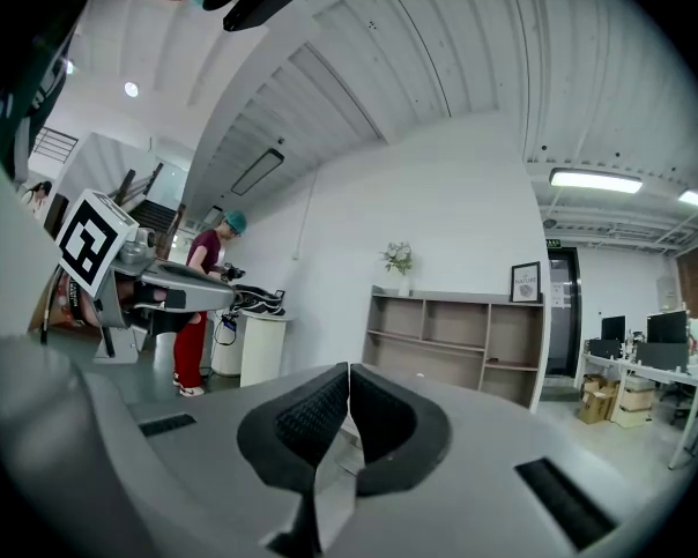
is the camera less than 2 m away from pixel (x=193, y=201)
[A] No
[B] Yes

[A]

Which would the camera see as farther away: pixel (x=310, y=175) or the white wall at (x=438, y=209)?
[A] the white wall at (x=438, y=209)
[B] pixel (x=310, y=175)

[B]

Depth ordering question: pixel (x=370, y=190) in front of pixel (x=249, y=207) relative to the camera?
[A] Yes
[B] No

[A]

